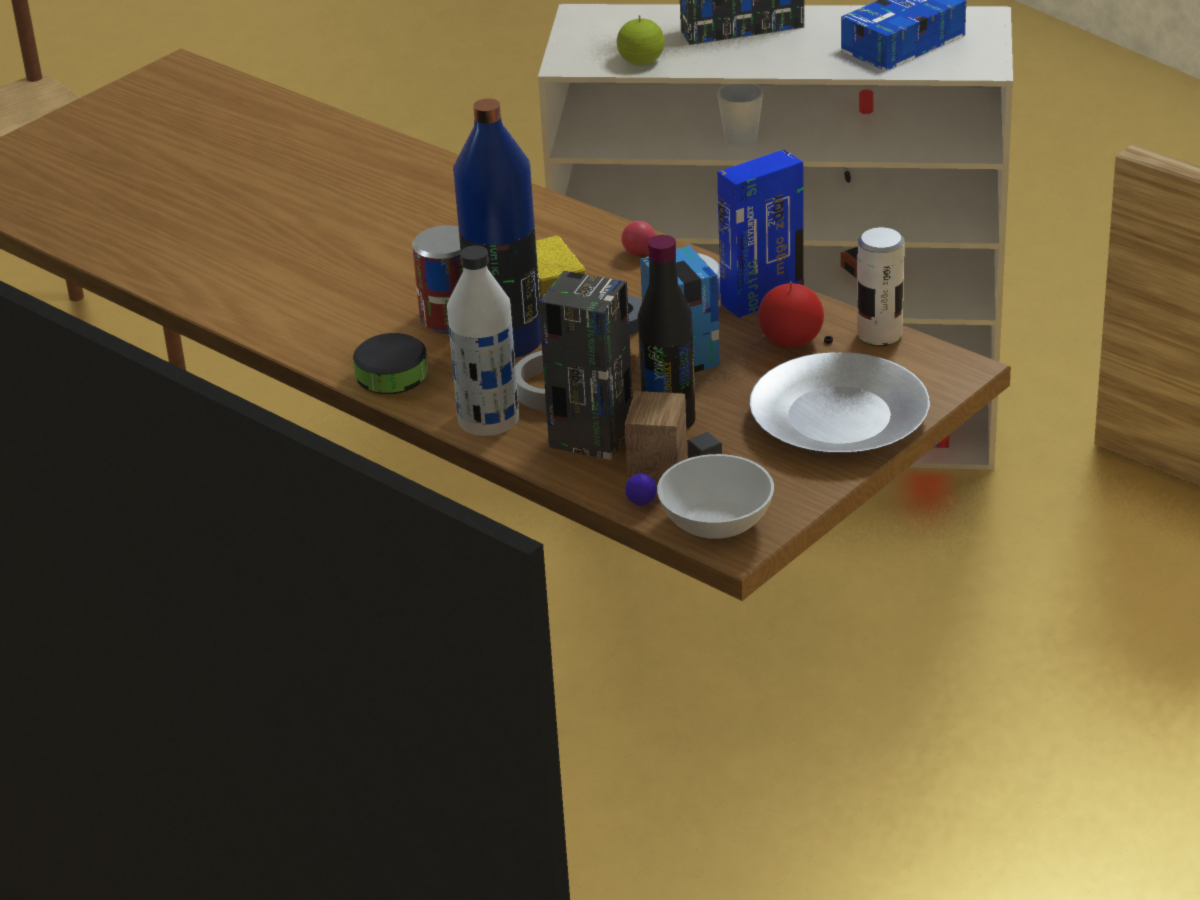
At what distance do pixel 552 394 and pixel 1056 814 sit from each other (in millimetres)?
1184

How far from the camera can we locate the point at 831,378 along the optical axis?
2955 mm

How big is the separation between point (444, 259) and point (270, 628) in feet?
1.780

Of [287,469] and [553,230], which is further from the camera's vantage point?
[553,230]

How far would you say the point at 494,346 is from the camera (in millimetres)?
2844

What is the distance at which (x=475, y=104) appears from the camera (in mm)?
2896

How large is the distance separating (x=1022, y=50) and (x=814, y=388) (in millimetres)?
2794

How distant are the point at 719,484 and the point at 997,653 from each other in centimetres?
124.8

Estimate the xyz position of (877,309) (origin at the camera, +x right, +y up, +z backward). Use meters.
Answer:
(0.320, 0.162, -2.986)

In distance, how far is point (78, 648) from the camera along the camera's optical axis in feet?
9.943

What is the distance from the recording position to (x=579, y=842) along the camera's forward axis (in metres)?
3.613

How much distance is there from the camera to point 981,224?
4097 millimetres

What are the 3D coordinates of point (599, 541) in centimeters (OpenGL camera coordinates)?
(-0.1, -14.8, -418.4)

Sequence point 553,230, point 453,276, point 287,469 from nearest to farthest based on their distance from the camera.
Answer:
point 287,469 → point 453,276 → point 553,230

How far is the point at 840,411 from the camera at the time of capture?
9.536 feet

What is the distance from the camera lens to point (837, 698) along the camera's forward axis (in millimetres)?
3838

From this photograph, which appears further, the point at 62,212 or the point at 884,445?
the point at 62,212

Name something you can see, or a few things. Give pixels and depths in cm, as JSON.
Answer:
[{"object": "cube", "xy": [703, 445], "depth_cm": 282.4}, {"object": "can", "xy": [390, 363], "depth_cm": 297.6}]
